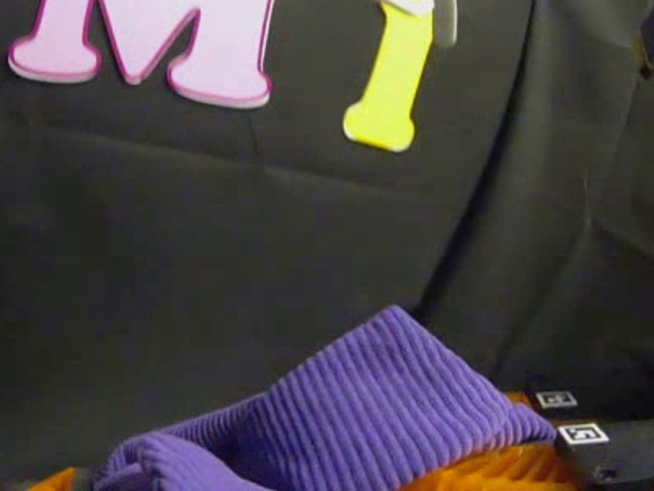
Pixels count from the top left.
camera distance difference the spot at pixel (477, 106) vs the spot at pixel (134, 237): 0.19m
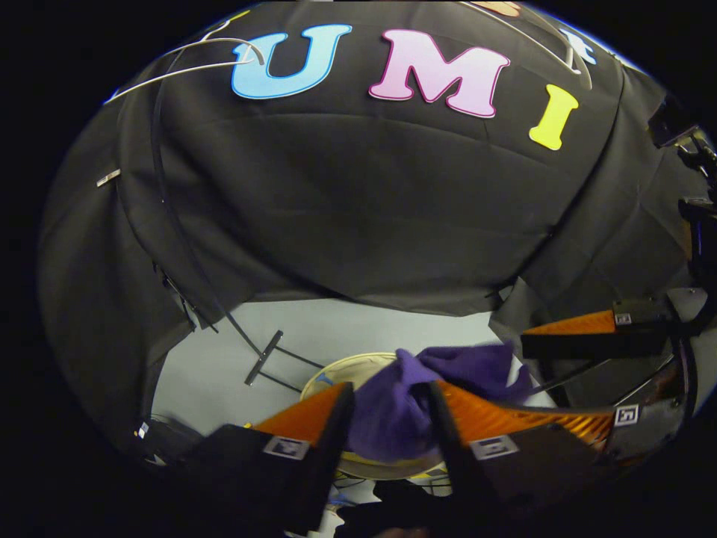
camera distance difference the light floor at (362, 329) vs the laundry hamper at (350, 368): 0.49m
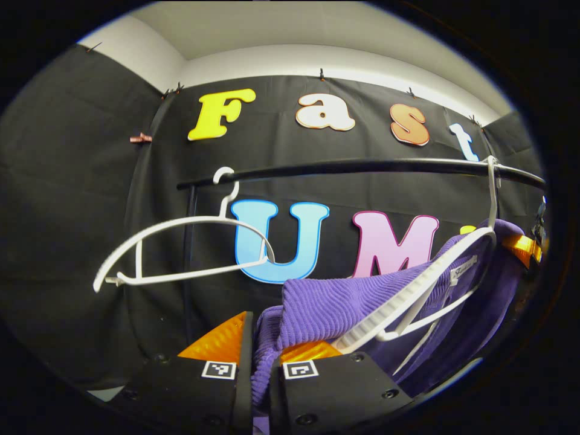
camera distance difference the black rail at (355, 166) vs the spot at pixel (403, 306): 0.09m
